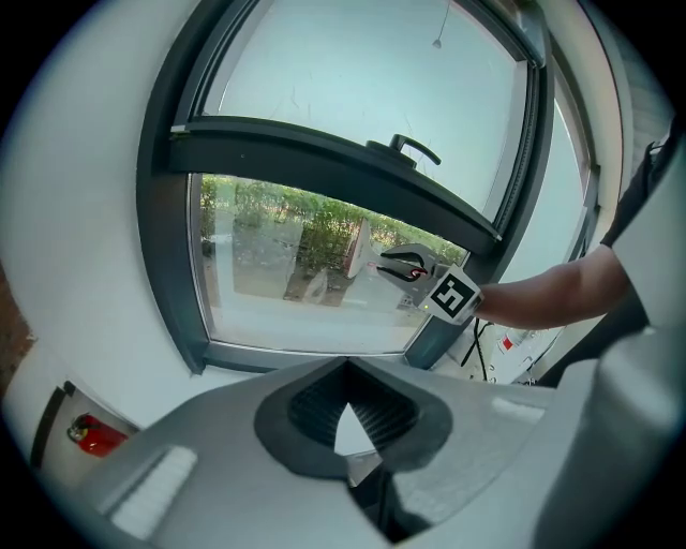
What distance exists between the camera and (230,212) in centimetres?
33.9

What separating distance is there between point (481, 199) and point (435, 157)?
242 mm

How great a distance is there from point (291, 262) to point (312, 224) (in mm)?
123

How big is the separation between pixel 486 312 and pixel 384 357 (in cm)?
57.0

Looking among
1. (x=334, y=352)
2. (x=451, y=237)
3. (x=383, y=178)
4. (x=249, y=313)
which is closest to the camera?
(x=383, y=178)

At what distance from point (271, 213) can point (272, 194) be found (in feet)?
0.156

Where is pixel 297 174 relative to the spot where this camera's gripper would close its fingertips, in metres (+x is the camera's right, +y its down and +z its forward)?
(-0.094, -0.229, 0.141)

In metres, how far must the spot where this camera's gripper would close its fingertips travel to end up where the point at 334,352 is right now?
0.618

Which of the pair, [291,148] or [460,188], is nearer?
[291,148]

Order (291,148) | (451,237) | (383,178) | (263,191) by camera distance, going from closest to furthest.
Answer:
(291,148), (383,178), (263,191), (451,237)

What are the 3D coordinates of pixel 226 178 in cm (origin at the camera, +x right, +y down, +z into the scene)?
(-27.8, -22.3, 29.3)

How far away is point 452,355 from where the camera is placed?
585 mm

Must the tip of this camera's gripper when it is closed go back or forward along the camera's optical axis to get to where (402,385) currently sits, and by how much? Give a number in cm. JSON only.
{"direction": "back", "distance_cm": 4.3}

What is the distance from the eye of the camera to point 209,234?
0.344 metres

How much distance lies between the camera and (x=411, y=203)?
319 millimetres

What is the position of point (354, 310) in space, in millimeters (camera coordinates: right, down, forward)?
(29, 131, 570)

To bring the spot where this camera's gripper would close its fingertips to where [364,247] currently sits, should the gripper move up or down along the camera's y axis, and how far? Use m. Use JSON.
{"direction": "up", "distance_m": 0.113}

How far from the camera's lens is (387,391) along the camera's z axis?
6.8cm

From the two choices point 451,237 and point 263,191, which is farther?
point 451,237

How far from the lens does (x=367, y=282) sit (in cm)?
52.6

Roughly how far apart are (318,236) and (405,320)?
0.501 meters

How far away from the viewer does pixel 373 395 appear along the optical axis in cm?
7.7

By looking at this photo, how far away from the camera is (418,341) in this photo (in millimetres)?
682

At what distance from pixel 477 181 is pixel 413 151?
0.807 feet

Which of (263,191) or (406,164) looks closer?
(406,164)

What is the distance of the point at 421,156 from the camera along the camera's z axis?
0.998 feet

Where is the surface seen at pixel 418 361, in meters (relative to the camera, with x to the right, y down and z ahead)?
(0.333, 0.406, 0.657)
